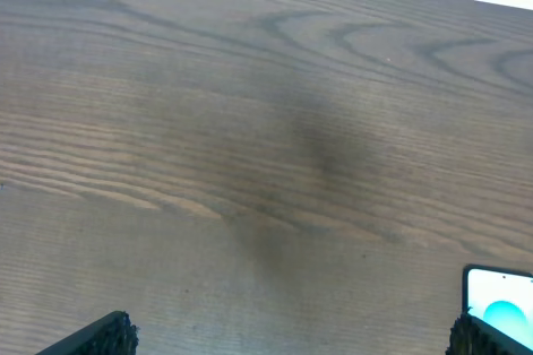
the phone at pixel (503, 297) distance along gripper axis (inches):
8.0
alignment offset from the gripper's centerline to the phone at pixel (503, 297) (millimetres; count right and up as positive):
[198, -162]
